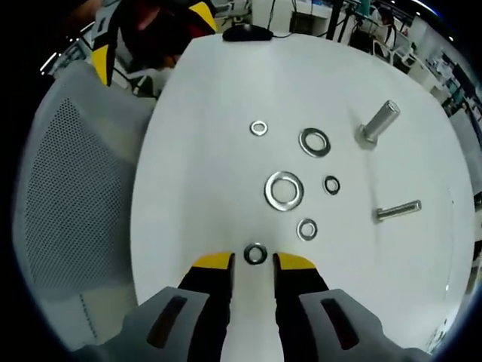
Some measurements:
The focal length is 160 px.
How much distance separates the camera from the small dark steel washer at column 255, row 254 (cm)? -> I'd say 12.0cm.
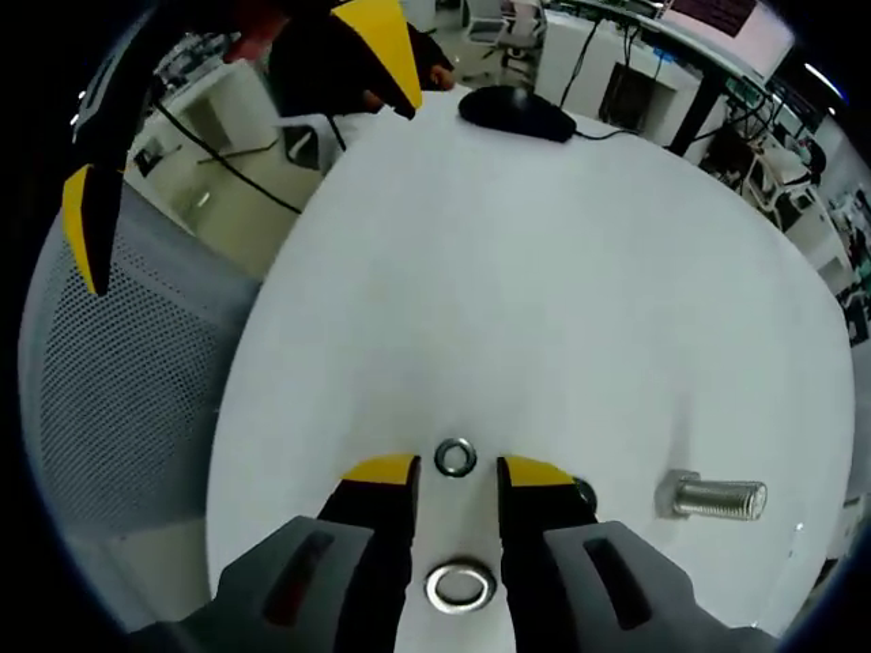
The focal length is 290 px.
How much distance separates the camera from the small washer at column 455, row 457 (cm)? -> I'd say 12.1cm.
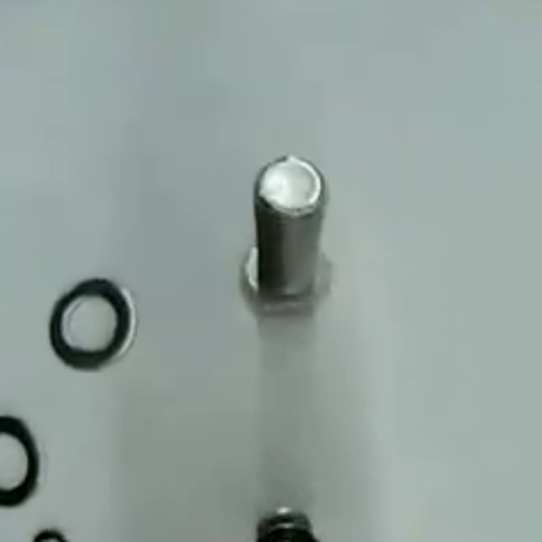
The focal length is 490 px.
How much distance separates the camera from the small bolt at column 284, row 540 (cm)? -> I'd say 12.9cm.
